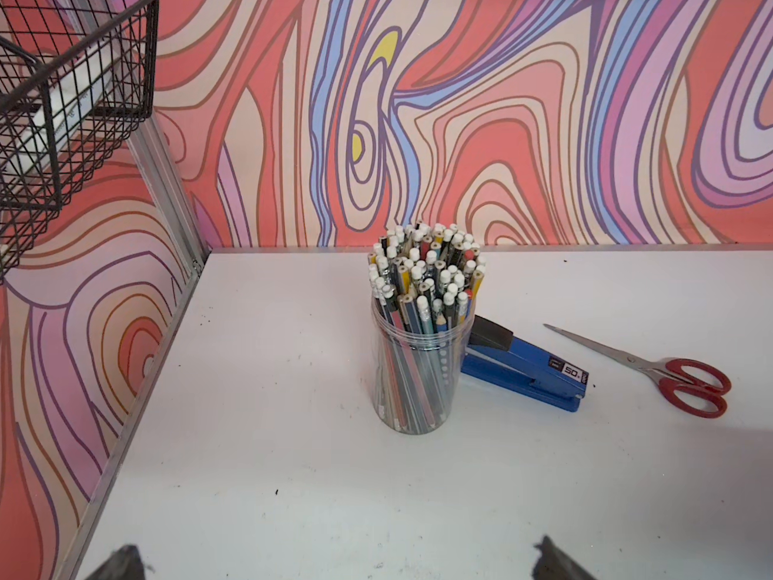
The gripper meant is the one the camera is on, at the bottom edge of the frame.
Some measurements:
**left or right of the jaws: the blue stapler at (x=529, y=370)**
right

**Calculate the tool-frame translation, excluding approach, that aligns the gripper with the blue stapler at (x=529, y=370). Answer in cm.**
right by 20.0 centimeters, then down by 11.5 centimeters

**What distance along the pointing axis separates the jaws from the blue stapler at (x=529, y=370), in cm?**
28.5 centimeters

